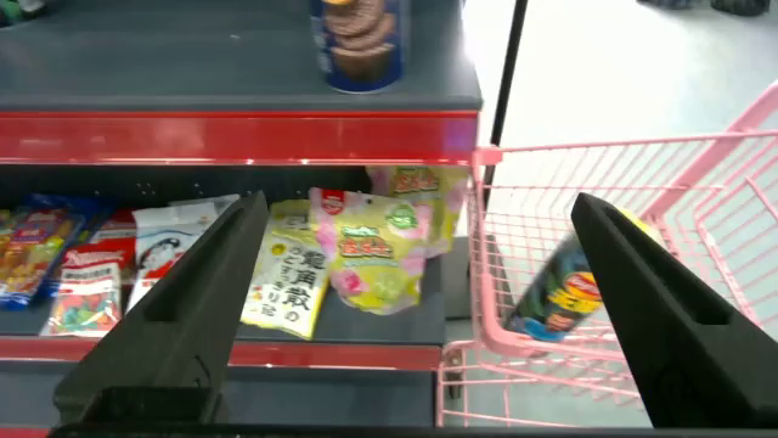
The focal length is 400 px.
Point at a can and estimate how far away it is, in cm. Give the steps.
Position in the image: (360, 26)
Endpoints: (316, 46), (404, 46)
Size in pixels = 404 - 316 = 88 px
Real size: about 6.3 cm
Depth = focal length * real size / size in pixels = 400 * 6.3 / 88 = 28.6 cm
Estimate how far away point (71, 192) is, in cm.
79.9
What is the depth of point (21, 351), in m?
0.645
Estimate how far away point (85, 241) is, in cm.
73.3
